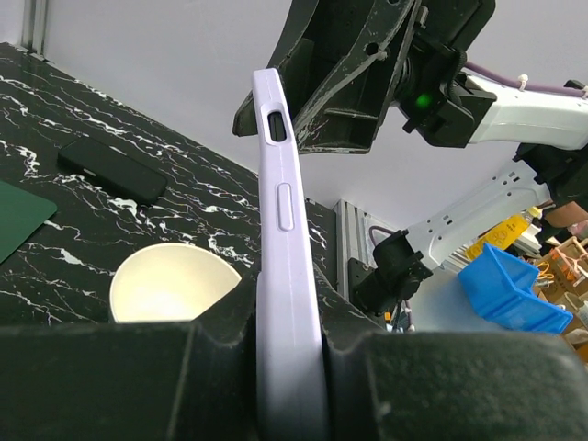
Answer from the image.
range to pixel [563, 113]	39.2 cm
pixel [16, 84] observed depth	58.8 cm
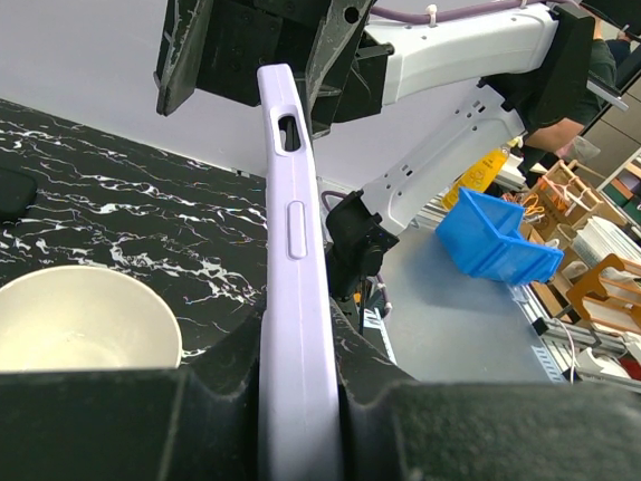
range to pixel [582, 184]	353.4 cm
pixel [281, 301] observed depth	8.1 cm
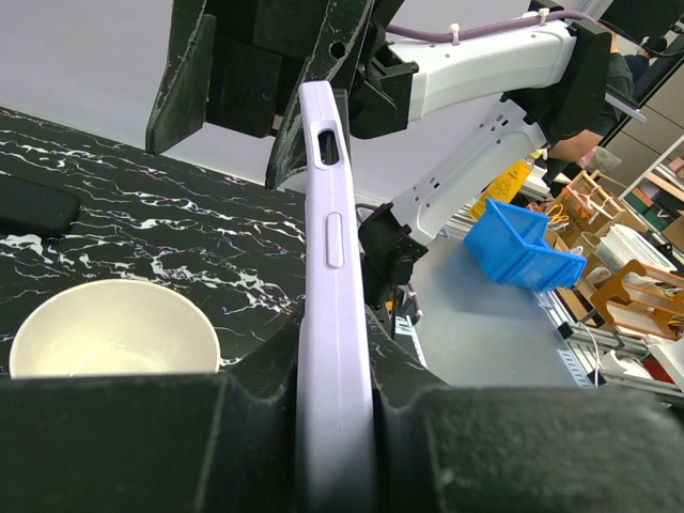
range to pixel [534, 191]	144.9 cm
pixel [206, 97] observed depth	23.8 cm
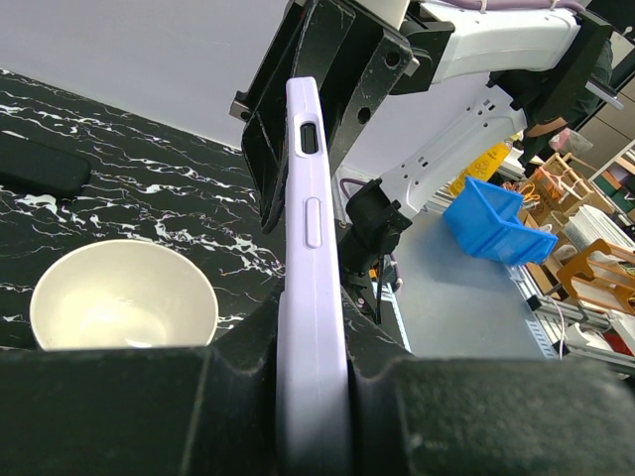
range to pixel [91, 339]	37.0 cm
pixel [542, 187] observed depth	342.0 cm
